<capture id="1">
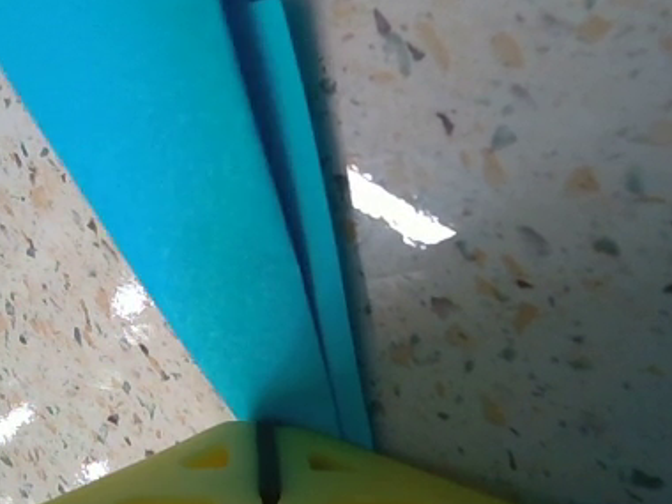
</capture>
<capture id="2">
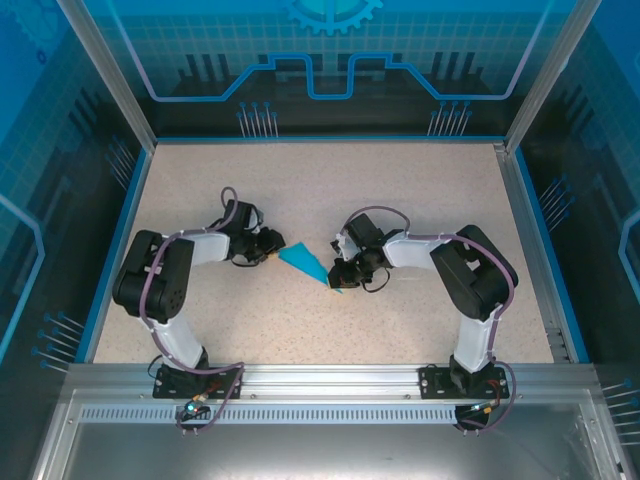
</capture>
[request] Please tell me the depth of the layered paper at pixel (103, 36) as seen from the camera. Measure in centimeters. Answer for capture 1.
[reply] Around 7.8 cm
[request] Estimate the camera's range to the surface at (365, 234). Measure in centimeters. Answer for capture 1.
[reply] Around 7.6 cm
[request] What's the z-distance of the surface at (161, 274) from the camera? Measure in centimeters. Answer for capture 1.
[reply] Around 9.1 cm
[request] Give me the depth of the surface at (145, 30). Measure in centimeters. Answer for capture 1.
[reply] Around 7.5 cm
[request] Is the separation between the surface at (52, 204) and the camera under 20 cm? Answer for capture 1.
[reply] Yep
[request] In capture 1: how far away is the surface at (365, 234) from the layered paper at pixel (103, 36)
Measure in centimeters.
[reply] Around 3.8 cm
